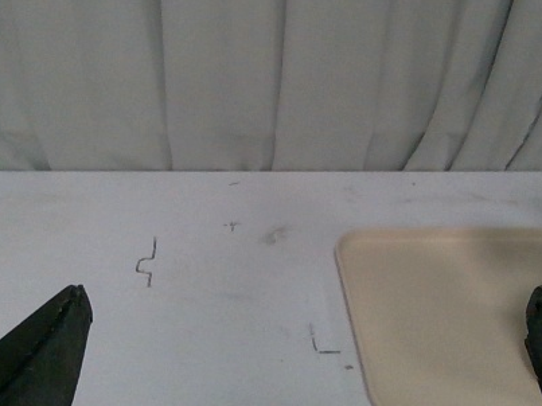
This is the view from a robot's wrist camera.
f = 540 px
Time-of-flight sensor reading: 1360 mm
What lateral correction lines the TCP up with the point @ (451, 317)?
15.9 cm right
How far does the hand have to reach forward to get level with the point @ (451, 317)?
around 24.6 cm
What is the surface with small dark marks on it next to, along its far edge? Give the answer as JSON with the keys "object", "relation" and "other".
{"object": "white surface", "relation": "next to", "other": "grey curtain"}
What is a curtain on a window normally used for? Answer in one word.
Shading
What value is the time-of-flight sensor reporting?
The time-of-flight sensor is reporting 1360 mm.
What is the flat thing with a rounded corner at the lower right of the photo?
A beige tray or board
